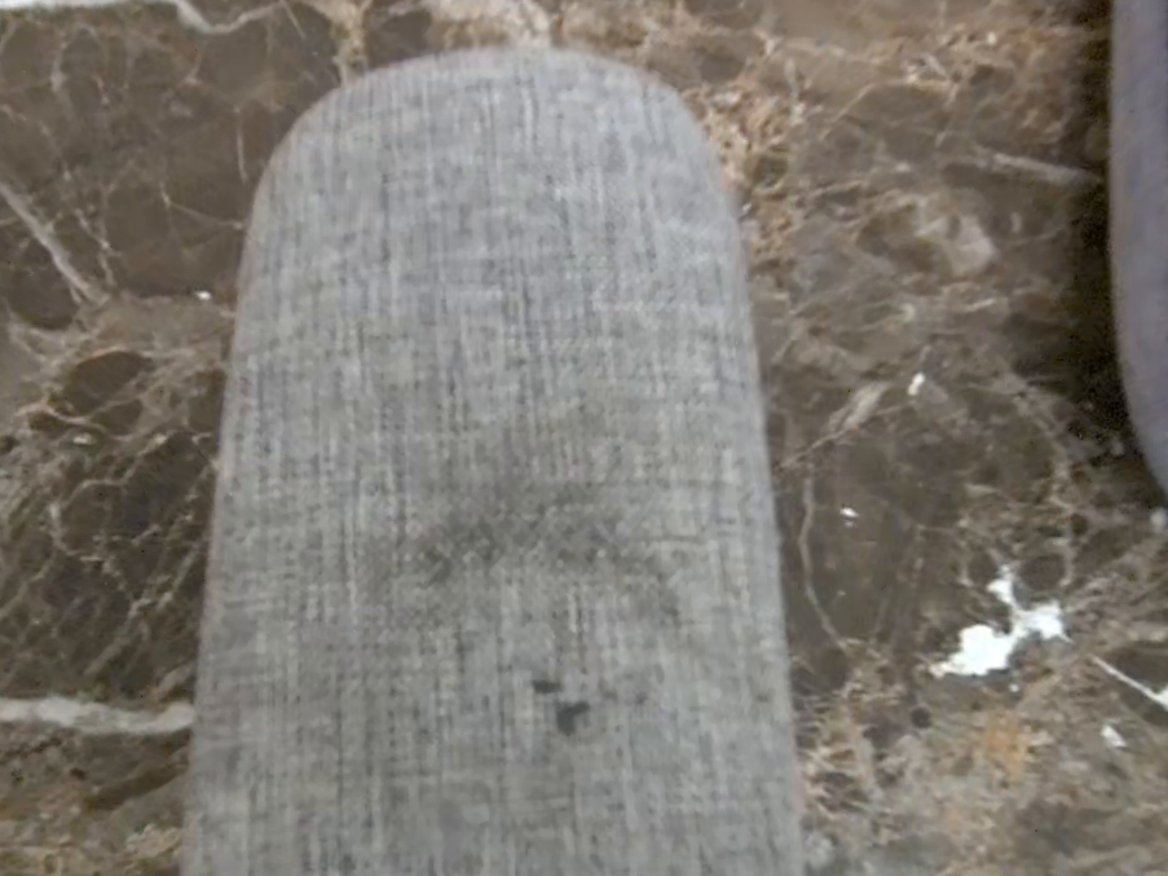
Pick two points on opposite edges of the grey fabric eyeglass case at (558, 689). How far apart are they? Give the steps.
Physical size ≈ 5.6 cm
Edge pixels: (197, 689), (789, 689)
Size in the image = 789 - 197 = 592 px
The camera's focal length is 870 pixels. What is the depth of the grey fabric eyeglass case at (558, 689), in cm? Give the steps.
Distance = focal length * physical size / size in the image = 870 * 5.6 / 592 = 8.2 cm
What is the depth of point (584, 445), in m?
0.085
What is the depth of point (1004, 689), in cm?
14.3
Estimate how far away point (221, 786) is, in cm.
7.8
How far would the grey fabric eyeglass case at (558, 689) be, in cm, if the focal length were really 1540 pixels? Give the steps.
Distance = focal length * physical size / size in the image = 1540 * 5.6 / 592 = 14.6 cm
